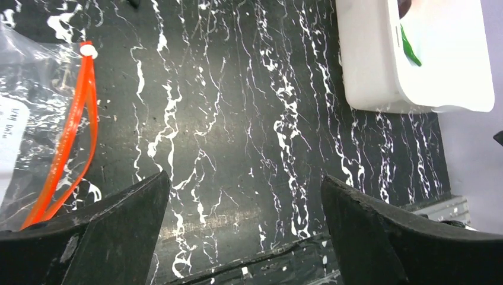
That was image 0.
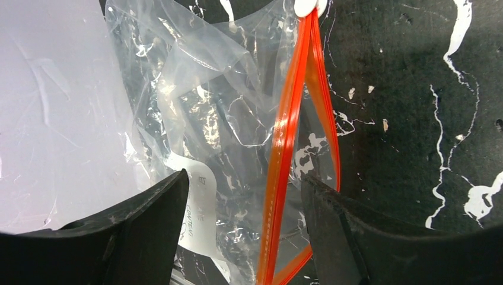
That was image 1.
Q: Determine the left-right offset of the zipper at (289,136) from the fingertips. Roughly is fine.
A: Roughly 23mm to the right.
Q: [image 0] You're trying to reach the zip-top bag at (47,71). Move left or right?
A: From what I can see, left.
